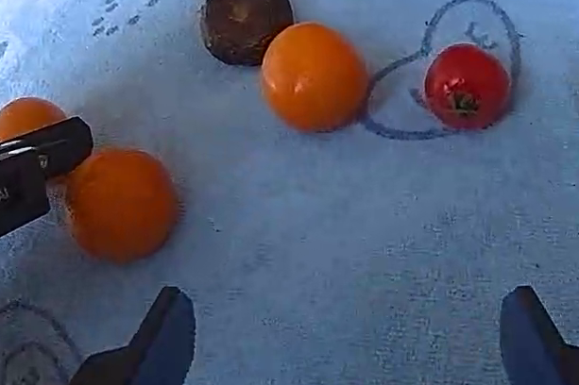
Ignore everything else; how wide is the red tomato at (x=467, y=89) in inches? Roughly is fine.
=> 1
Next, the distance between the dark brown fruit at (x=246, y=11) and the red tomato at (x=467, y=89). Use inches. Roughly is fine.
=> 4
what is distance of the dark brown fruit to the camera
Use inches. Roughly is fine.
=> 9
